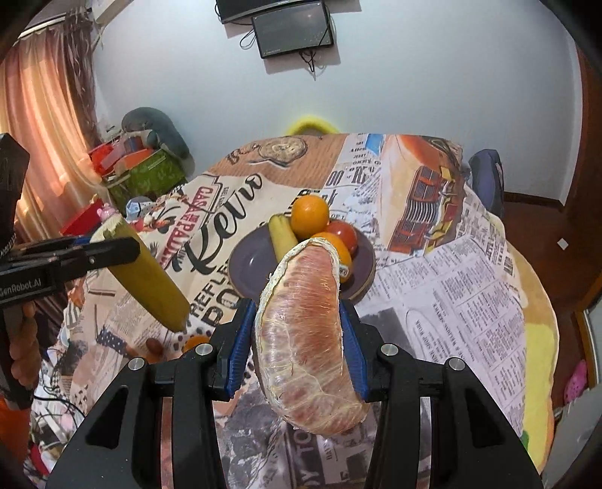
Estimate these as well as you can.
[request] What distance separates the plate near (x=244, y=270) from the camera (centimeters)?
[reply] 30.6 cm
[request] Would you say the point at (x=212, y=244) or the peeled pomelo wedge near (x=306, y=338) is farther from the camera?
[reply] the point at (x=212, y=244)
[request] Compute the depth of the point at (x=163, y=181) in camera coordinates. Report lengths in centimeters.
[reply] 137.4 cm
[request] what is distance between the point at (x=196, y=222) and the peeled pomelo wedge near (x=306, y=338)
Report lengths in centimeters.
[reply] 40.8 cm
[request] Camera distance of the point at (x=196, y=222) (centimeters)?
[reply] 44.0 cm
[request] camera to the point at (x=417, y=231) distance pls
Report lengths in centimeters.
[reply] 31.9 cm
